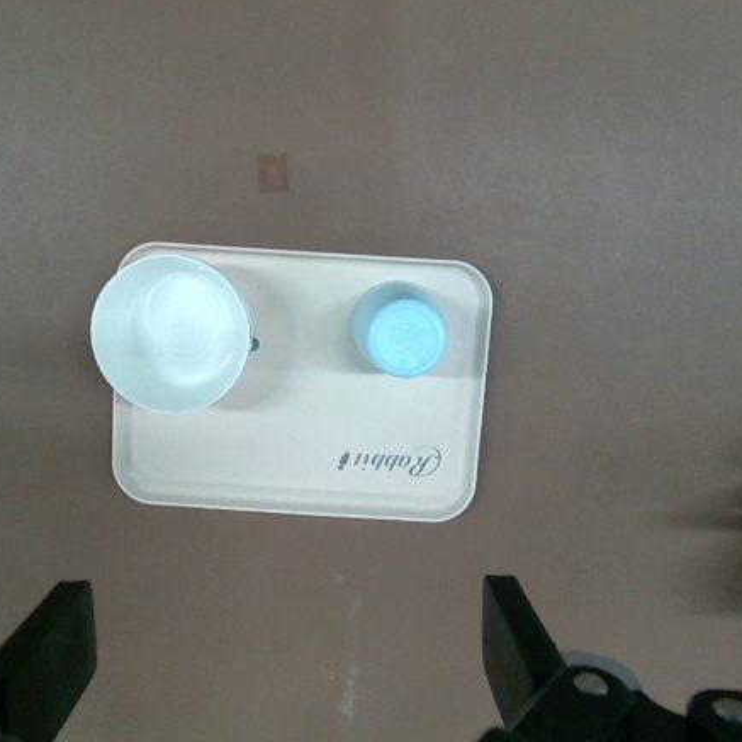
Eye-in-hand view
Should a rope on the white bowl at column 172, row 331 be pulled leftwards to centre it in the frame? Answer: no
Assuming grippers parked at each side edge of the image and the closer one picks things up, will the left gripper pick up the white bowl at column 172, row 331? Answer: yes
